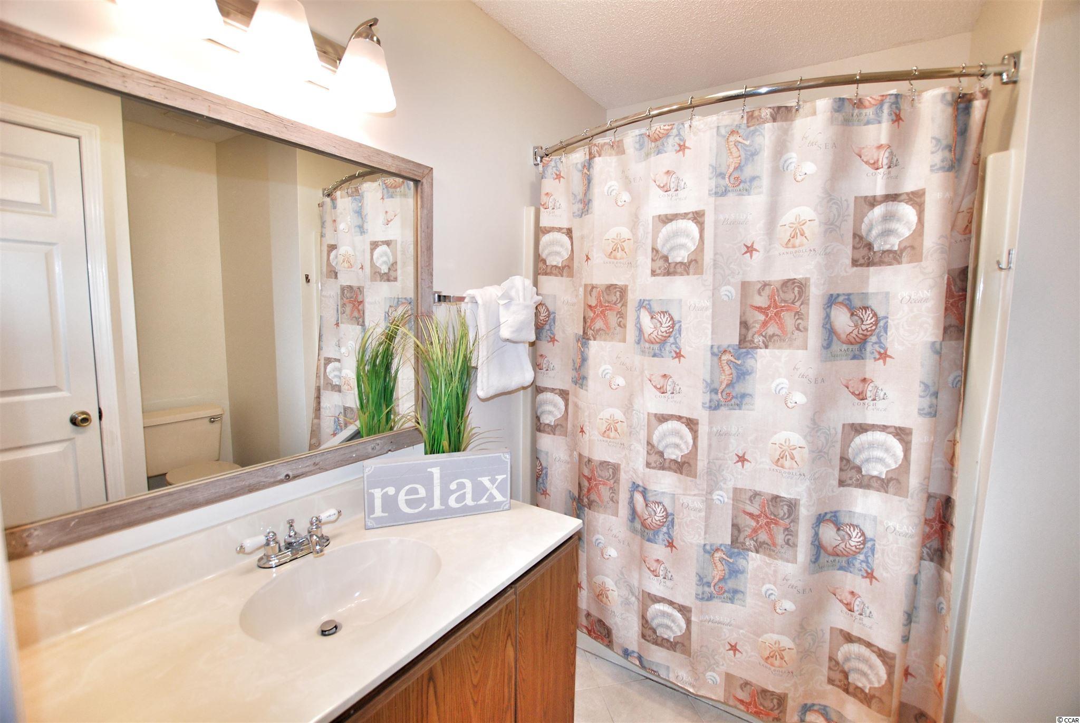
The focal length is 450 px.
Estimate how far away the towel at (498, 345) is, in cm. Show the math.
Edges: (502, 282), (517, 390)
True span ≈ 40.1 cm
Span in pixels = √((517 - 502)² + (390 - 282)²) = 109 px
Depth = focal length × true span / span in pixels = 450 × 40.1 / 109 = 165.6 cm
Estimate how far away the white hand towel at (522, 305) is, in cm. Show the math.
Edges: (522, 276), (511, 342)
True span ≈ 24.3 cm
Span in pixels = √((522 - 511)² + (342 - 276)²) = 67 px
Depth = focal length × true span / span in pixels = 450 × 24.3 / 67 = 163.2 cm
